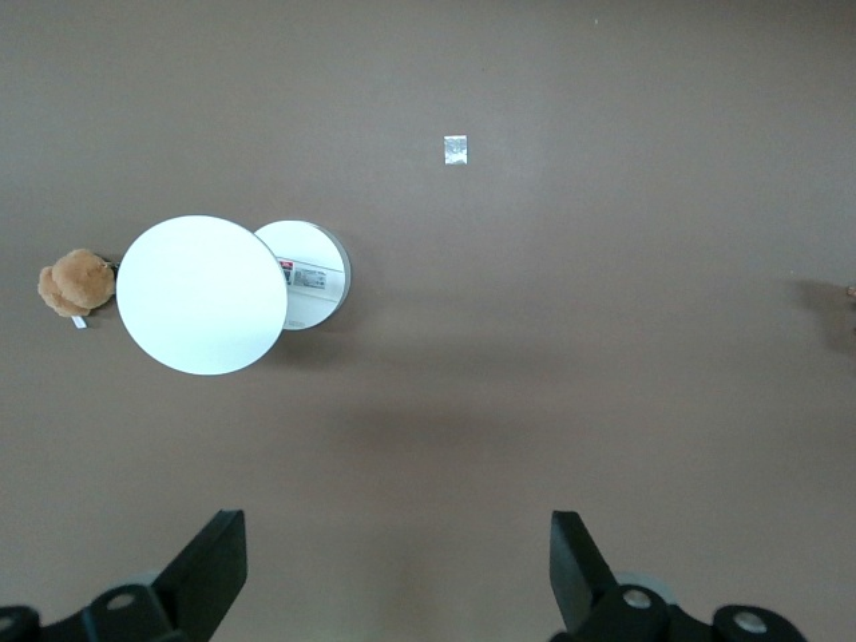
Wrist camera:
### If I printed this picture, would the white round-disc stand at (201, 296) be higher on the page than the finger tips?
yes

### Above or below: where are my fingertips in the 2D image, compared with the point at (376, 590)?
above

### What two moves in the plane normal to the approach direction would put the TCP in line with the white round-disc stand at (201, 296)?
left 15.7cm / up 6.6cm

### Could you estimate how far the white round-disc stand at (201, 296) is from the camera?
37.4cm

